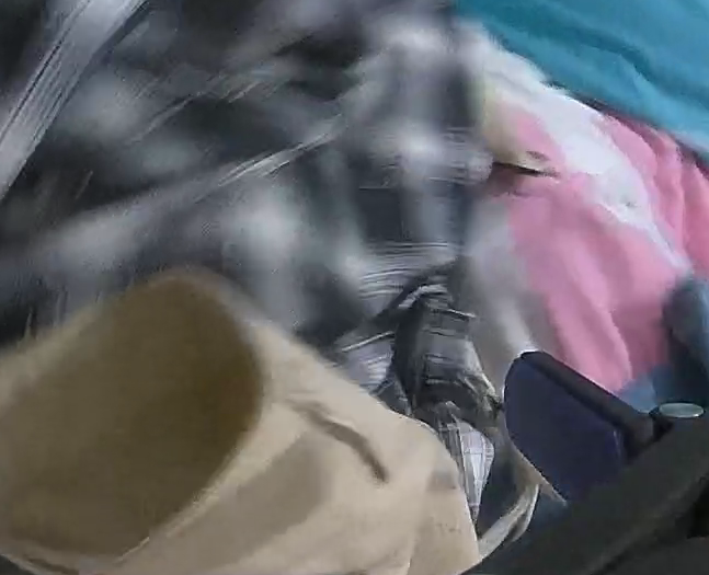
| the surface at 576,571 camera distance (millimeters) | 69 |
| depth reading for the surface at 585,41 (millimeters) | 687 |
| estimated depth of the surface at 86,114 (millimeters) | 246 |
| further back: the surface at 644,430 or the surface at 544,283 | surface at 544,283 |
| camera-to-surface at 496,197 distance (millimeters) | 452 |
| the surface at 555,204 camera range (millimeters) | 447 |
